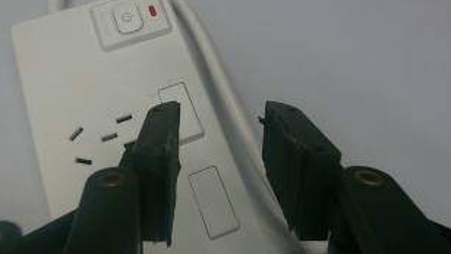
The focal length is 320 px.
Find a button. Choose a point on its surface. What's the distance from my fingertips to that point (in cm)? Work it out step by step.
Where the fingertips would meet: at (219, 126), depth ≈ 11.2 cm
Button: at (126, 15), depth ≈ 17.0 cm
Ahead = object depth - fingertip depth = 17.0 - 11.2 = 5.8 cm
Right of the fingertips ≈ -4.5 cm
Down from the fingertips ≈ -5.6 cm
Straight-line distance = √(ahead² + right² + down²) = √(5.8² + (-4.5)² + (-5.6)²) = 9.2 cm
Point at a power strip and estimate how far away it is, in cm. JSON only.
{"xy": [107, 65], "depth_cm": 16.3}
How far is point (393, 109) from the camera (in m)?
0.184
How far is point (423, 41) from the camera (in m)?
0.198
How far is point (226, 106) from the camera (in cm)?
17.8
